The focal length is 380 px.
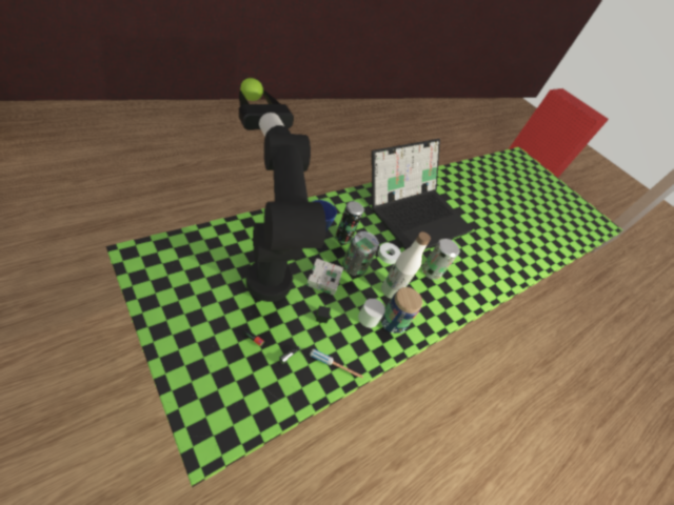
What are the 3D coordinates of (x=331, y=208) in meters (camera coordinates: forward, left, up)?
(1.127, 0.017, 0.131)

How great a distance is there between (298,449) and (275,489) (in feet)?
0.55

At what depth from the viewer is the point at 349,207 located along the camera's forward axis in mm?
1056

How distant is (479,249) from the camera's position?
1.29 meters

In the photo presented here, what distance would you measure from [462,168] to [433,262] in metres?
0.69

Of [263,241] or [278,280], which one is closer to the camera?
[263,241]

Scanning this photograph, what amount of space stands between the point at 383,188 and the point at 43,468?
1.55 metres

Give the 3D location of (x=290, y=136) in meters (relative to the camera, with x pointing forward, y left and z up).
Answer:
(0.904, 0.113, 0.280)

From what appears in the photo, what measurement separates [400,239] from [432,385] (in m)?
1.06

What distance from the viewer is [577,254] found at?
141.8 centimetres

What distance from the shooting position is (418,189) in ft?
4.50

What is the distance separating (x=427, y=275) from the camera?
3.736ft

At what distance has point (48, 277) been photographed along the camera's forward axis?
1.78m

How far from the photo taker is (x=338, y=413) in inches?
67.48

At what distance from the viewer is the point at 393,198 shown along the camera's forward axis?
4.295ft

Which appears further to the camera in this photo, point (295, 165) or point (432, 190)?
point (432, 190)

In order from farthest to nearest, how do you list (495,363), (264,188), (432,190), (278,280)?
(264,188) > (495,363) > (432,190) > (278,280)

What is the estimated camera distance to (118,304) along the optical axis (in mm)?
1784

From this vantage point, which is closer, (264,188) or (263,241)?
(263,241)

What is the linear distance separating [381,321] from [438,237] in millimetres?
423

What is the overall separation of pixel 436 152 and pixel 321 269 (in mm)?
665

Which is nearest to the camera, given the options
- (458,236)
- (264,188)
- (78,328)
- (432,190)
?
(458,236)

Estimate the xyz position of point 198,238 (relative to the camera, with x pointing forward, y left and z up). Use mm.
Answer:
(1026, 378, 39)
